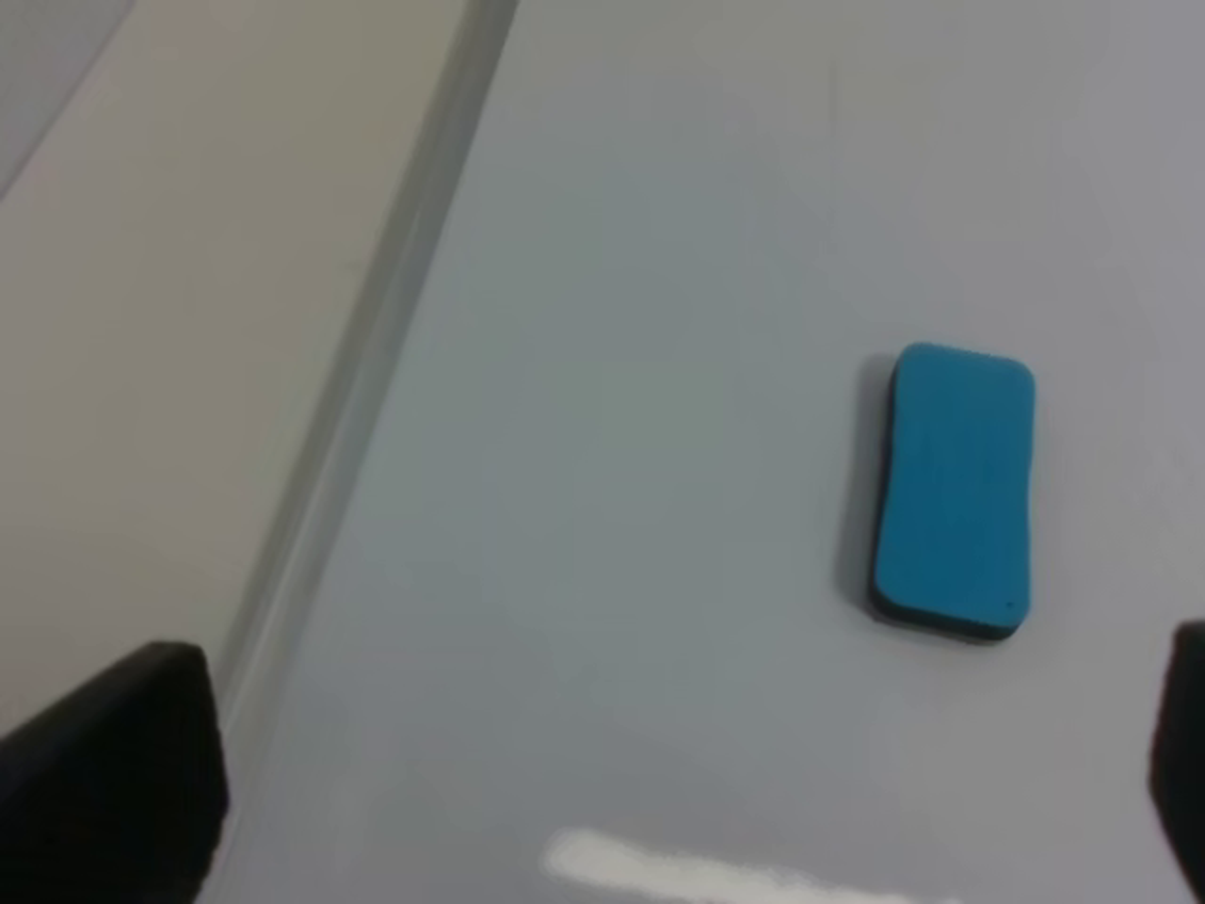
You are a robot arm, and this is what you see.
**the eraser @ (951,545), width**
To fit around the eraser @ (951,545), the fingers should spread 0.048 m.

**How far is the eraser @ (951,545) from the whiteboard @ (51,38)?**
Between the eraser @ (951,545) and the whiteboard @ (51,38), the distance is 0.400 m.

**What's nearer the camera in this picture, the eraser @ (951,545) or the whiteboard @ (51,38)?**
Looking at the eraser @ (951,545) and the whiteboard @ (51,38), the camera sits closer to the eraser.

